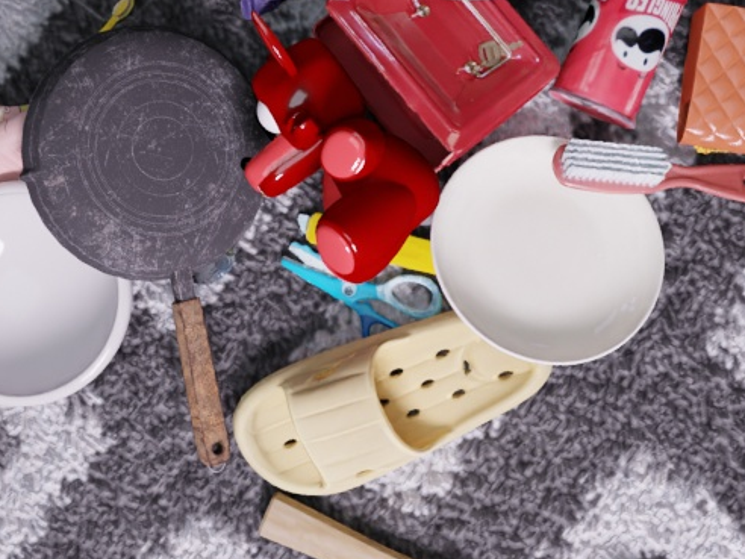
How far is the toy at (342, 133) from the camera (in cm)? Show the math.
Edge pixels: (254, 14), (427, 217)
Actual size across the line of sight ~ 20.0 cm
Size in the image = sqrt((427 - 254)**2 + (217 - 14)**2) = 267 px
Focal length ~ 1390 px
Distance = focal length * actual size / size in the image = 1390 * 20.0 / 267 = 104.1 cm
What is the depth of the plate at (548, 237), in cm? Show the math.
Edge pixels: (432, 250), (664, 250)
Actual size across the line of sight ~ 17.9 cm
Size in the image = 664 - 432 = 232 px
Distance = focal length * actual size / size in the image = 1390 * 17.9 / 232 = 107.2 cm
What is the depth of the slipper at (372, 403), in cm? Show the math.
Edge pixels: (269, 483), (548, 365)
Actual size across the line of sight ~ 23.5 cm
Size in the image = sqrt((548 - 269)**2 + (483 - 365)**2) = 303 px
Distance = focal length * actual size / size in the image = 1390 * 23.5 / 303 = 107.8 cm
